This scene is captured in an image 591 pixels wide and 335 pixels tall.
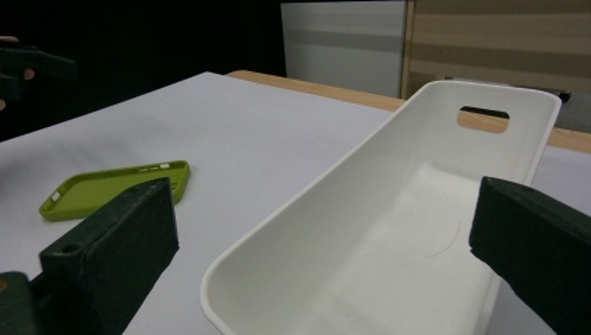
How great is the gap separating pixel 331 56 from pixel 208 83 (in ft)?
3.820

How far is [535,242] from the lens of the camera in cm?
7.1

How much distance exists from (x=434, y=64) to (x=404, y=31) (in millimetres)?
206

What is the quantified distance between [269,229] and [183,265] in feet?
0.449

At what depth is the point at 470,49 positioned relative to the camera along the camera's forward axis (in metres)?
1.267

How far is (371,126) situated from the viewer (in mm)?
421

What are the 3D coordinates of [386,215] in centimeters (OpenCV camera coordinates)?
(8.2, 4.2, 26.9)

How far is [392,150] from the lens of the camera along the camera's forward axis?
24.4 centimetres

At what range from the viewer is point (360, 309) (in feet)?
0.659

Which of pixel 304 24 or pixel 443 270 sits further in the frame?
pixel 304 24

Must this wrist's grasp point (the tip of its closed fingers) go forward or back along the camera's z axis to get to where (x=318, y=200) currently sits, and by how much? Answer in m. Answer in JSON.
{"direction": "forward", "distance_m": 0.064}

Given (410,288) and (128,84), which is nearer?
(410,288)

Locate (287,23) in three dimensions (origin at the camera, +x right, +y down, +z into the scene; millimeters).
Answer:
(-36, -842, 1751)

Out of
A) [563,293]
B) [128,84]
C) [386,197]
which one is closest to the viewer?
[563,293]

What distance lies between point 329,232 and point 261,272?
0.061 metres

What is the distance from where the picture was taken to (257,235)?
14.4 cm

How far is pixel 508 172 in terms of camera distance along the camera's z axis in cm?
27.6

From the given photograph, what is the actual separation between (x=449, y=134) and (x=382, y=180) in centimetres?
10.1

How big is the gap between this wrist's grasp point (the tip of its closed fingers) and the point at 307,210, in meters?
0.060

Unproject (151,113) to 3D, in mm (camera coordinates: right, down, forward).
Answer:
(-261, -99, 551)

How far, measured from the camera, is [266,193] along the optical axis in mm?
320

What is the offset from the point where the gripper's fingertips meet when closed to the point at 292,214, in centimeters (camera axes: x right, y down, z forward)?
(-1.0, 1.6, 4.9)

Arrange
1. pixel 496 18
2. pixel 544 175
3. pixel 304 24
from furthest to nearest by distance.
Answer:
pixel 304 24
pixel 496 18
pixel 544 175

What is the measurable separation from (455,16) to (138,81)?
4.205 feet

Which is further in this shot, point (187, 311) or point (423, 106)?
point (423, 106)

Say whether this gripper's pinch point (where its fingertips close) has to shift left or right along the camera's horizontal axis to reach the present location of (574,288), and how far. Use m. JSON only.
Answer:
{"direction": "right", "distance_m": 0.049}

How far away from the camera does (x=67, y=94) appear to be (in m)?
0.942
